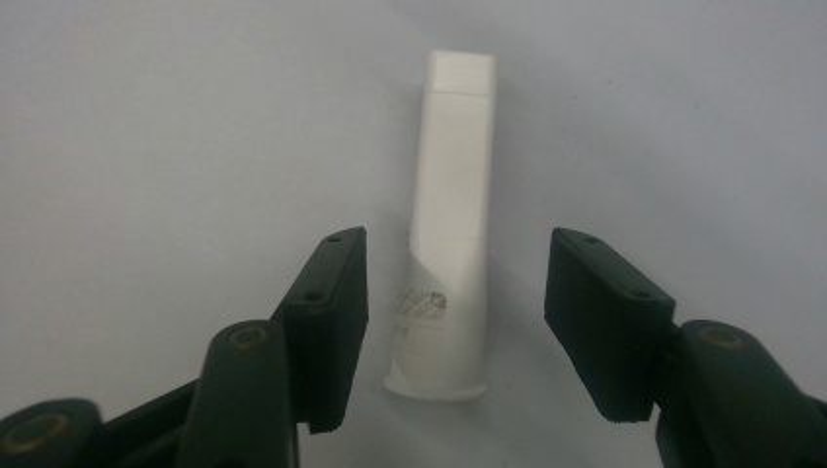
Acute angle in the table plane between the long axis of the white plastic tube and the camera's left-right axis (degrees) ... 87
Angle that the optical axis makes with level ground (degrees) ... 86
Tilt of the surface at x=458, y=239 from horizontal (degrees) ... 4
